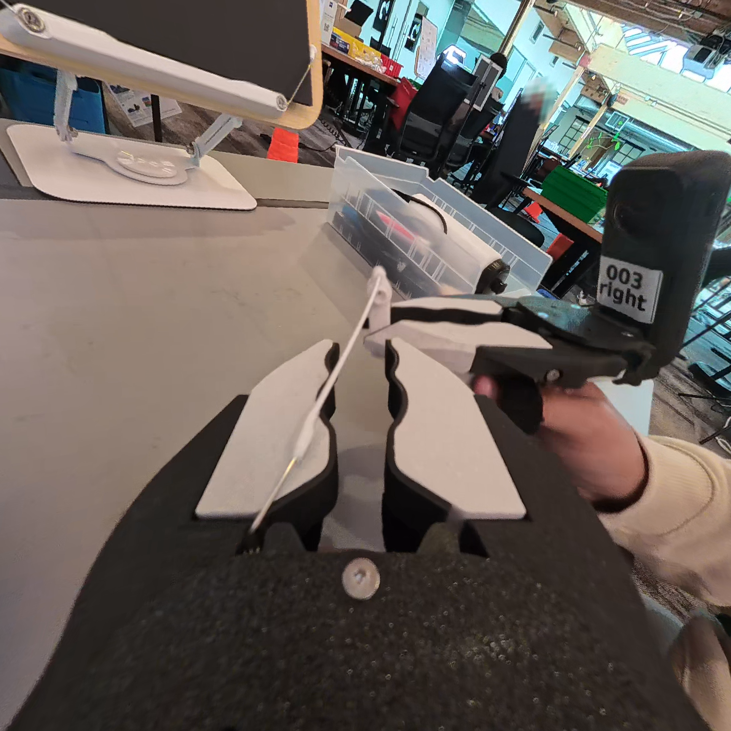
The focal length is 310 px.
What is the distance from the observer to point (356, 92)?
398.6 cm

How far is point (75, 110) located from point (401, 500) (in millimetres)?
2218

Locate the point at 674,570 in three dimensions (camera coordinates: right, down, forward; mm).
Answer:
(214, 143, 213)

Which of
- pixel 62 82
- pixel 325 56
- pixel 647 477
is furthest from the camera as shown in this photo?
pixel 325 56

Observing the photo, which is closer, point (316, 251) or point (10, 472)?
point (10, 472)

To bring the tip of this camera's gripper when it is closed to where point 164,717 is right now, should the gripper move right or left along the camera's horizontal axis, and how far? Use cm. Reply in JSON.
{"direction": "left", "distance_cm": 2.3}

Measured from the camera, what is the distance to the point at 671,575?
21.8 cm

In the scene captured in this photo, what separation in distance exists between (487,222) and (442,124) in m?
2.895

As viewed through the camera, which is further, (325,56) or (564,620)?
(325,56)

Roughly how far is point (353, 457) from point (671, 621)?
1.169ft

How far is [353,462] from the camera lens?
8.95 inches

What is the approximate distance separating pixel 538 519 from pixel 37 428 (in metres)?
0.242

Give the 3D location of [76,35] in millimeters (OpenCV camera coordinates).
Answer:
(-204, -233, 216)

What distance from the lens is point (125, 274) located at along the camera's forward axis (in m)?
0.265

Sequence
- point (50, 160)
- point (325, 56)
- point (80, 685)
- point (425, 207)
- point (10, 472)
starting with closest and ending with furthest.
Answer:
point (80, 685) → point (10, 472) → point (50, 160) → point (425, 207) → point (325, 56)

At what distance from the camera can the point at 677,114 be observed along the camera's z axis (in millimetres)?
4659

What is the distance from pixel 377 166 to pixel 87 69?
34.5cm

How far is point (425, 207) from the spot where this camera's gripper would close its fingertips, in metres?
0.444

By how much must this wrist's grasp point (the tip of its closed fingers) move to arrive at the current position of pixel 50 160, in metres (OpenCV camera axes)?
(-0.334, -0.208, 0.183)

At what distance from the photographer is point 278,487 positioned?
0.220ft

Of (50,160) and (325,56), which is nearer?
(50,160)

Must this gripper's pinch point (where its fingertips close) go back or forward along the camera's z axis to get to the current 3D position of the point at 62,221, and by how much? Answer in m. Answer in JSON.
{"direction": "forward", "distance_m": 0.136}

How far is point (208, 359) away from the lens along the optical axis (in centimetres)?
24.0

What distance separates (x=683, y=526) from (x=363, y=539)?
201mm

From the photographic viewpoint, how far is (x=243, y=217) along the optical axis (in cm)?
40.4

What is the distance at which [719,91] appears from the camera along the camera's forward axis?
433.4cm

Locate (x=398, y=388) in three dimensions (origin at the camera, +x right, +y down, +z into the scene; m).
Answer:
(0.010, 0.007, 0.097)
